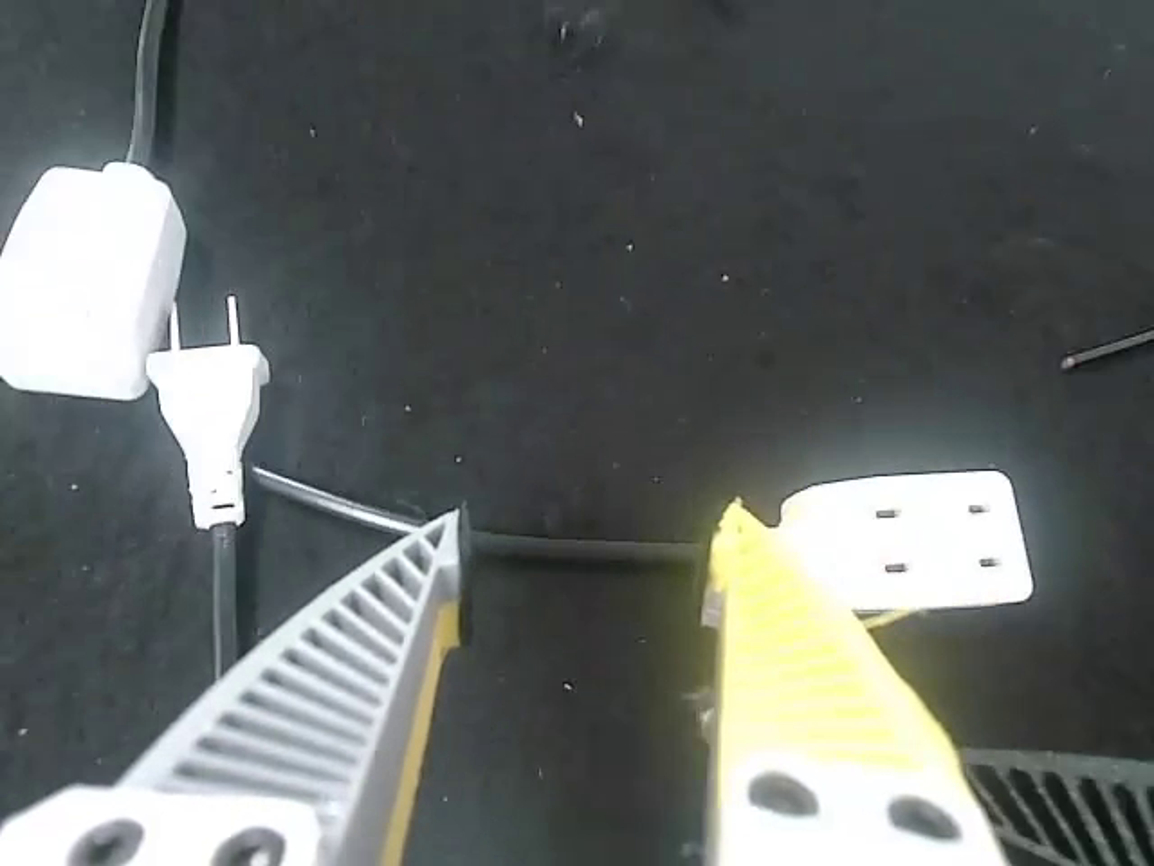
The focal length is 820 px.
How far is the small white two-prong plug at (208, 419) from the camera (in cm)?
16.8
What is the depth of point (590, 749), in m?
0.177
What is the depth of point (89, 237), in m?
0.185
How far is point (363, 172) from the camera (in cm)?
22.7
